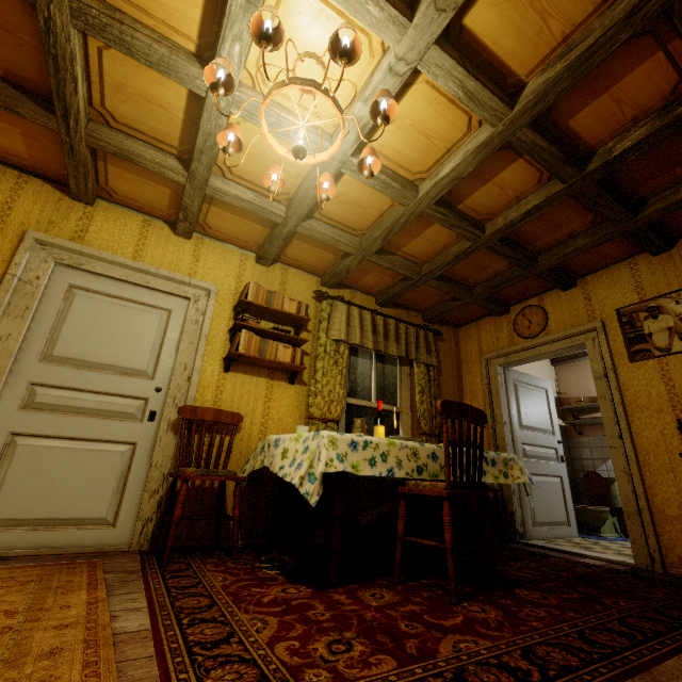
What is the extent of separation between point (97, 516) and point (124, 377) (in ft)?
3.50

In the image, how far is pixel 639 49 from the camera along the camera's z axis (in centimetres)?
192

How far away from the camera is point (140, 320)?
3.12 m

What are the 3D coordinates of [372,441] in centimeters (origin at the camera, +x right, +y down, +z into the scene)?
(21, 67, 229)

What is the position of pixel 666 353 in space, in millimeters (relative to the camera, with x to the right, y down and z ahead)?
(3006, 113, 3148)

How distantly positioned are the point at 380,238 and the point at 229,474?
8.17 feet

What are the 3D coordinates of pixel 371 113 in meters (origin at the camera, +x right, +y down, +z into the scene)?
(0.16, -1.23, 1.84)

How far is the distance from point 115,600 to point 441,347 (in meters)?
4.45

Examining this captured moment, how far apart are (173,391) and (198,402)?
238 millimetres

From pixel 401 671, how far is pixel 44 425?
286cm

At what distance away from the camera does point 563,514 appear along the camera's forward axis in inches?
173

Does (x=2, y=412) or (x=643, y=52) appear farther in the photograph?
(x=2, y=412)

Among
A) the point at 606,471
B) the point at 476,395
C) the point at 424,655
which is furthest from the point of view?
the point at 606,471

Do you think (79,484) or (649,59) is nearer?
(649,59)

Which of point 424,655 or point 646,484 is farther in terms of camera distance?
point 646,484

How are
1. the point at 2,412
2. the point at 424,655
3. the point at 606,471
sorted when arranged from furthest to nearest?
the point at 606,471
the point at 2,412
the point at 424,655

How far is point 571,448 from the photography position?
603 centimetres

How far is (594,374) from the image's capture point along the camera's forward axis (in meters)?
3.61

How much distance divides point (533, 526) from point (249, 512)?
11.0 feet

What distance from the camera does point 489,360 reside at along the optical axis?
15.6 feet

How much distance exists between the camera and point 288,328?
11.6 feet

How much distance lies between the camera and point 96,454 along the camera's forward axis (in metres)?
2.68

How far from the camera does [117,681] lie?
101 centimetres
